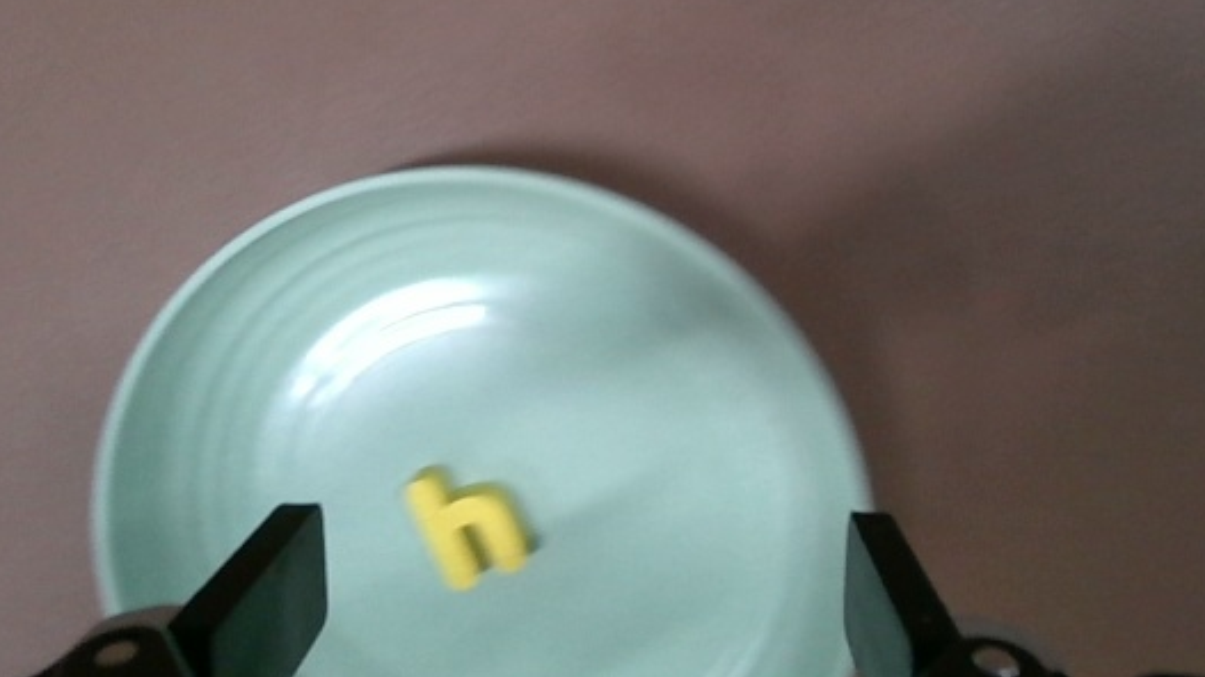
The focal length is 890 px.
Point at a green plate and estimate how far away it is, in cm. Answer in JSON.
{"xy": [613, 577], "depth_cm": 24.6}
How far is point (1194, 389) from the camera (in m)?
0.238
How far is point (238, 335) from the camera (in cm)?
23.7
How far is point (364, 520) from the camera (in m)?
0.249
